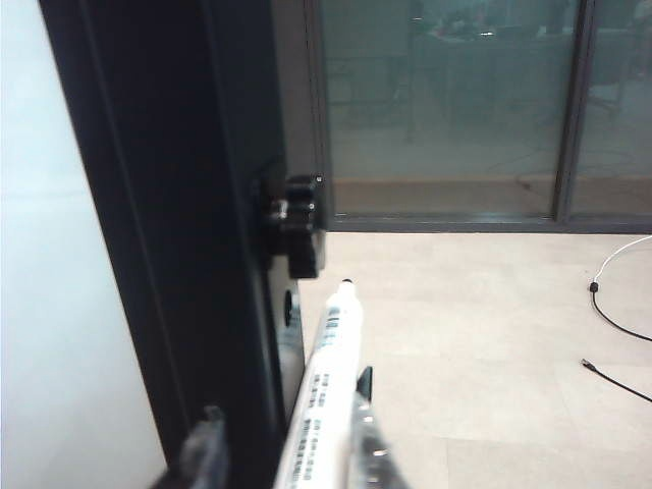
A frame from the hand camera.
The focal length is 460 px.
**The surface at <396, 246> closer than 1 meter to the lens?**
No

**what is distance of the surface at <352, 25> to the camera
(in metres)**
1.88

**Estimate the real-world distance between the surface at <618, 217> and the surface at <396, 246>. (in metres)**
1.04

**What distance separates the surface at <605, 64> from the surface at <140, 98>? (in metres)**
2.25

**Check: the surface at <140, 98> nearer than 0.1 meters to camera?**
Yes

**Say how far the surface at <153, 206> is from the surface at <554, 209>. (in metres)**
2.31

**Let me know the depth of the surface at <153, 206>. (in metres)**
0.09

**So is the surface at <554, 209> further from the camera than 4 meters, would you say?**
No

